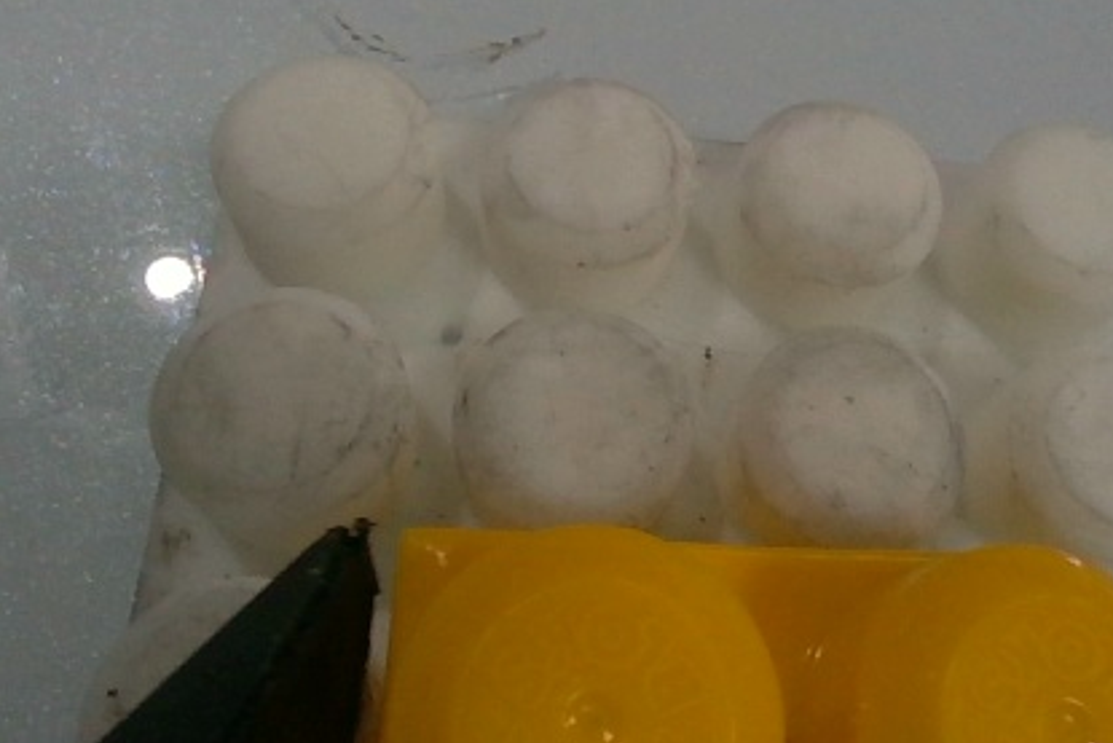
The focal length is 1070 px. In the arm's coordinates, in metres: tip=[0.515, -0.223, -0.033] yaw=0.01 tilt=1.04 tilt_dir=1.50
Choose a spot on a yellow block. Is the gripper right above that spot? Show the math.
Yellow block: pixel (631, 725)
Where the gripper would land: (698, 556)
Error right in the picture ≈ -0.013 m
Error up in the picture ≈ -0.022 m
Picture right, in the arm's axes = (cos(yaw), sin(yaw)) = (cos(0.01), sin(0.01)) = (1.000, 0.010)
Picture up, in the arm's axes = (-sin(yaw), cos(yaw)) = (-0.010, 1.000)
Move = error right · picture right + error up · picture up = -0.013 · (1.000, 0.010) + (-0.022) · (-0.010, 1.000) = (-0.013, -0.022) m
Goal = tip + move = (0.515, -0.223) + (-0.013, -0.022) = (0.502, -0.245) m
Distance to move = √((-0.013)² + (-0.022)²) = 0.026 m
Lined up (within 0.02 m)? 0.026 ≥ 0.02, so no
